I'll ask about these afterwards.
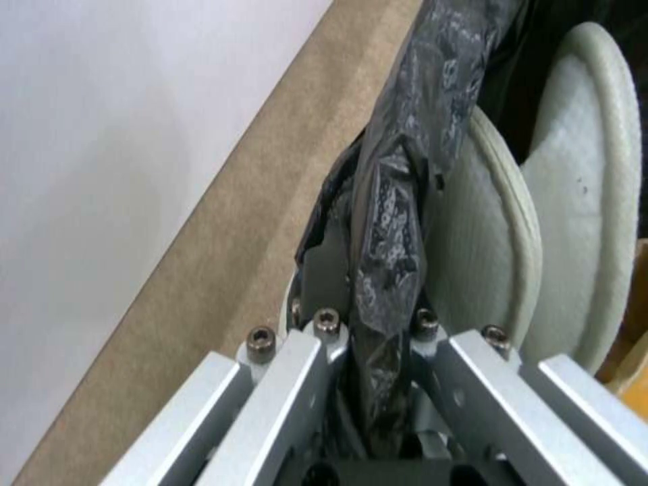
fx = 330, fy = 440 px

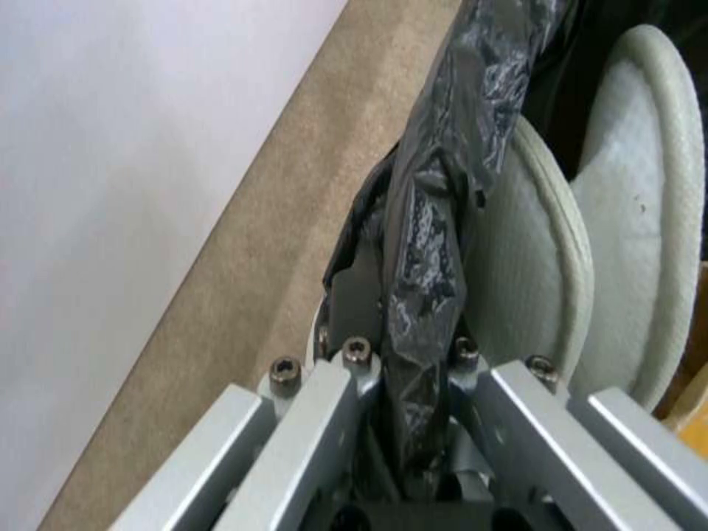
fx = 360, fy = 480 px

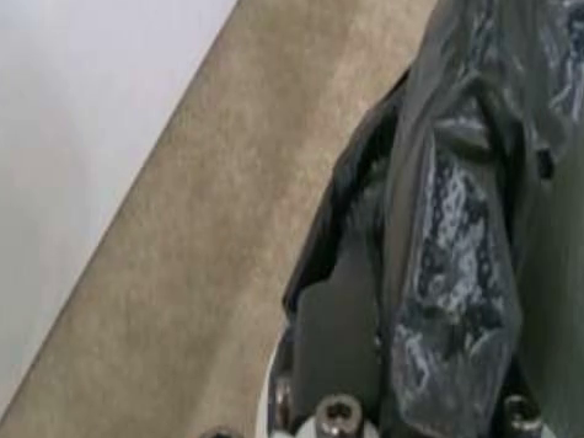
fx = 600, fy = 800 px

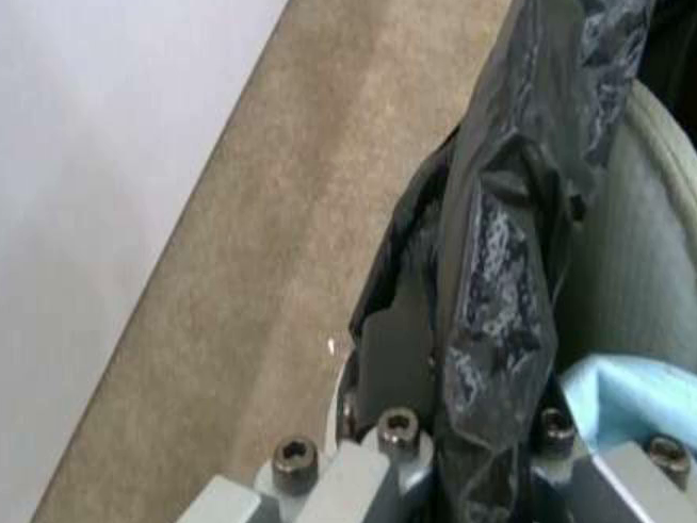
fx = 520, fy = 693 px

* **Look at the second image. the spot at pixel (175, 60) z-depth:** 0.368 meters.
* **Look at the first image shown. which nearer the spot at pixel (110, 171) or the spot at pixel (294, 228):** The spot at pixel (110, 171).
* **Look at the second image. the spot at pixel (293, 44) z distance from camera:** 0.654 meters.
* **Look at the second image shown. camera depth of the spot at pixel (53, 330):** 0.332 meters.
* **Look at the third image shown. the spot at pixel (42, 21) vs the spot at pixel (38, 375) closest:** The spot at pixel (42, 21).
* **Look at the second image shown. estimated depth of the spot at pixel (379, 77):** 0.810 meters.
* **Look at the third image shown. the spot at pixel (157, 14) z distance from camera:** 0.566 meters.
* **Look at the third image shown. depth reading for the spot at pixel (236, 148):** 0.662 meters.
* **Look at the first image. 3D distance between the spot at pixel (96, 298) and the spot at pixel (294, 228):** 0.320 meters.
